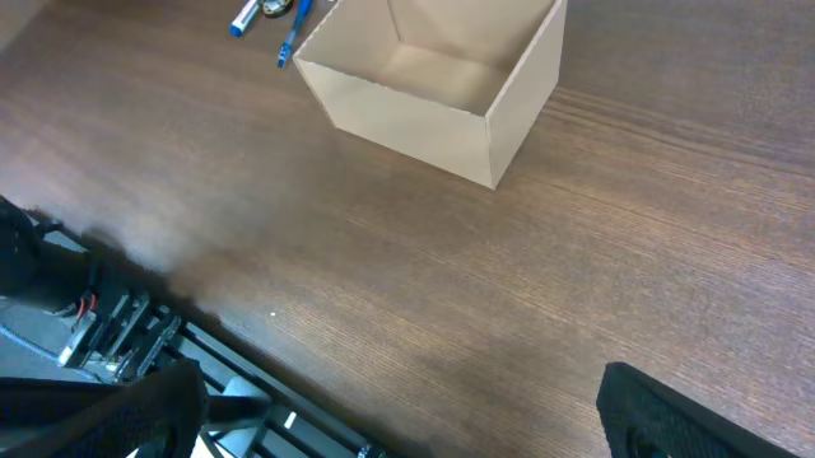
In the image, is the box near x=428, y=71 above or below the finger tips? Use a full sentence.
In the image, the box near x=428, y=71 is above the finger tips.
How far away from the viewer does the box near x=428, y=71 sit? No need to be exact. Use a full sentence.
The z-distance from the camera to the box is 45 centimetres.
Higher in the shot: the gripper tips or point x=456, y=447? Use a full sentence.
In the shot, the gripper tips appear higher than point x=456, y=447.
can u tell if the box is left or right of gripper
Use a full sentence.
In the photo, the box is found to the right of the gripper.
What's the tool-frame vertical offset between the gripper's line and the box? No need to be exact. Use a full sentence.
The gripper's vertical error to the box, expressed in its own frame, is 4 centimetres up.
